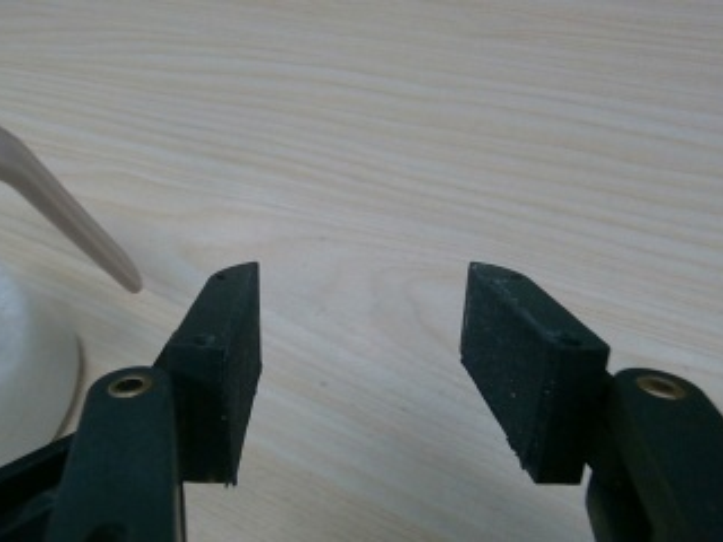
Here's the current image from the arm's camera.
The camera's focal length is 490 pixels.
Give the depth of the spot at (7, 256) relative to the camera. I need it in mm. 193 millimetres
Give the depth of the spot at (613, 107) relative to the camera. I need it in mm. 214 millimetres
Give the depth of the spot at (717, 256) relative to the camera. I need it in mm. 169 millimetres
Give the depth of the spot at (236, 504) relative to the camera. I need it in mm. 135 millimetres
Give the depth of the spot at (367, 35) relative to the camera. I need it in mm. 262 millimetres
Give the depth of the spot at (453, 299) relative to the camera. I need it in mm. 167 millimetres
